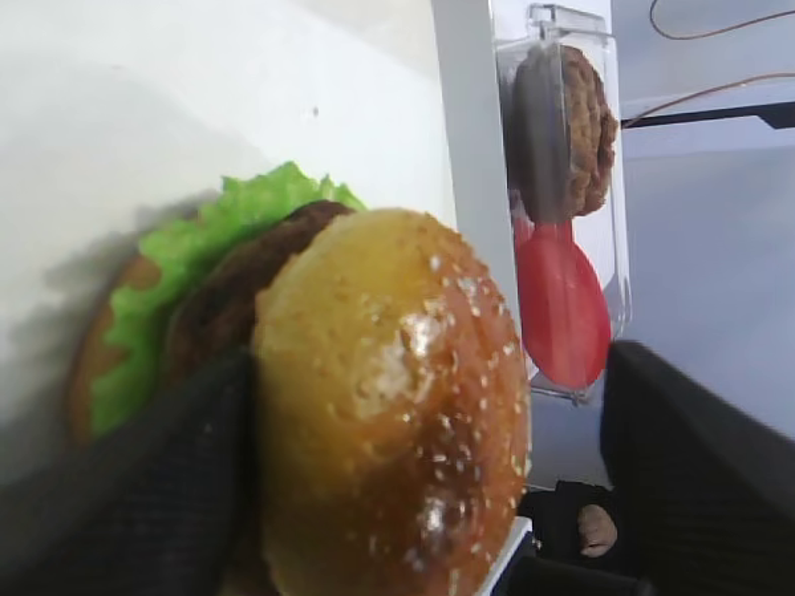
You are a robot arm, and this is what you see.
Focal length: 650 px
range to the smooth bun at (393, 384) from gripper tips (inches)	1
